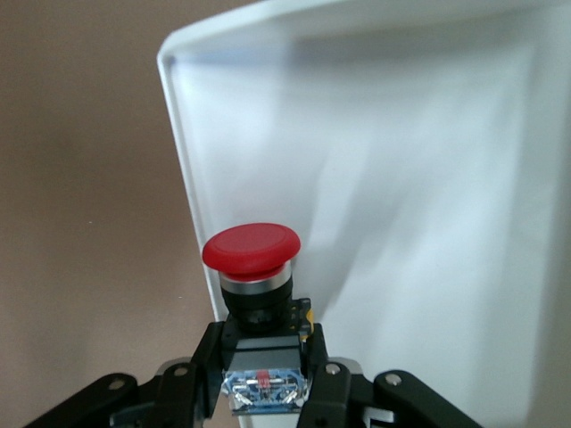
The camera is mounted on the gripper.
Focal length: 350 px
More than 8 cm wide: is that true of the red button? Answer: no
